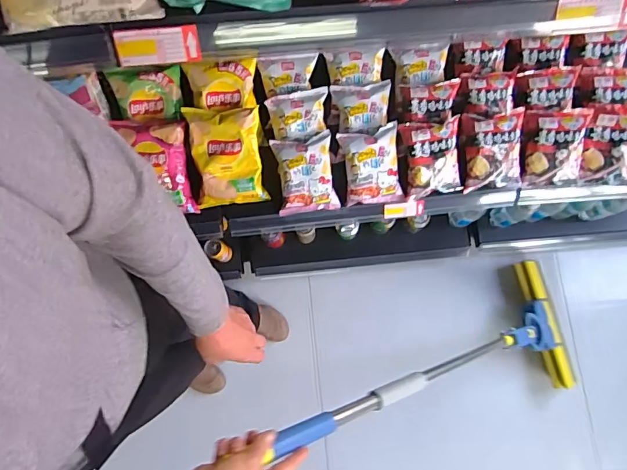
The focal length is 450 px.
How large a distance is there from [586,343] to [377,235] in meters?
0.846

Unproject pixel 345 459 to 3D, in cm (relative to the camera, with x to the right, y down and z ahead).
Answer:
(9.6, 67.1, 133.4)

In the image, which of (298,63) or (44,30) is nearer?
(44,30)

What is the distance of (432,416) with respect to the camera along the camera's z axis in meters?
1.366

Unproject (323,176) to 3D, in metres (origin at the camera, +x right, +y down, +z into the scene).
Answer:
(0.021, -0.128, 0.972)

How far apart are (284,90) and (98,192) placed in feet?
2.350

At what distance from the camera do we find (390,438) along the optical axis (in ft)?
4.458

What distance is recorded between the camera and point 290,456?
1.883 ft

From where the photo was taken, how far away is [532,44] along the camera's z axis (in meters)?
0.985

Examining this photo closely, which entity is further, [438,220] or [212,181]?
[438,220]

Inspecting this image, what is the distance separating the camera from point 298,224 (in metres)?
1.038

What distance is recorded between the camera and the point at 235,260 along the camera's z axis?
4.242ft

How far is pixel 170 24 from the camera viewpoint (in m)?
0.502

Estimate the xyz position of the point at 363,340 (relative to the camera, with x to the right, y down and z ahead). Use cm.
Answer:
(15.3, 32.3, 136.2)

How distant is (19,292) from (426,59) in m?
0.946

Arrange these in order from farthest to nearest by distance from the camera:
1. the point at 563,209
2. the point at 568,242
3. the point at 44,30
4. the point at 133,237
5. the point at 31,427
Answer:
the point at 568,242 > the point at 563,209 > the point at 44,30 > the point at 133,237 > the point at 31,427

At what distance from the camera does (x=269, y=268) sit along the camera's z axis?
1.312 m

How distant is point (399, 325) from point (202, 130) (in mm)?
807

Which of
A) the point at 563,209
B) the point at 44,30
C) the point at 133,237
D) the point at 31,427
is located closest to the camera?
the point at 31,427

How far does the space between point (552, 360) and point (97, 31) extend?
132.2 cm

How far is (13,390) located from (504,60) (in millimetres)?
1057

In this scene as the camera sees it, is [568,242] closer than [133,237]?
No

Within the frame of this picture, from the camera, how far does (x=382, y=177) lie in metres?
0.983
